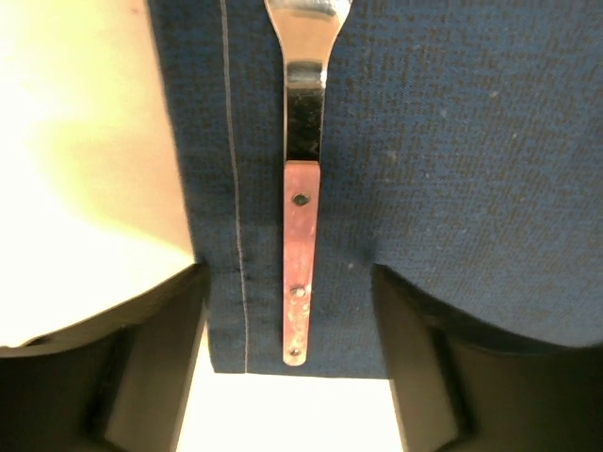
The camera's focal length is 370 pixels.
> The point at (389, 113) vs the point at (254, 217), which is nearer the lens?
the point at (389, 113)
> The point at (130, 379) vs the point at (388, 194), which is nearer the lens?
the point at (130, 379)
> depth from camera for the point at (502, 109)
4.4 in
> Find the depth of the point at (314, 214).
5.2 in
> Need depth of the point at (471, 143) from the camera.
4.7 in
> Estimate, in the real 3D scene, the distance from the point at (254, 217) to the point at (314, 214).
0.9 in
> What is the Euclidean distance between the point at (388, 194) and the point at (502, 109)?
1.7 in
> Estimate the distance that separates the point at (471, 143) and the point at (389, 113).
1.2 in
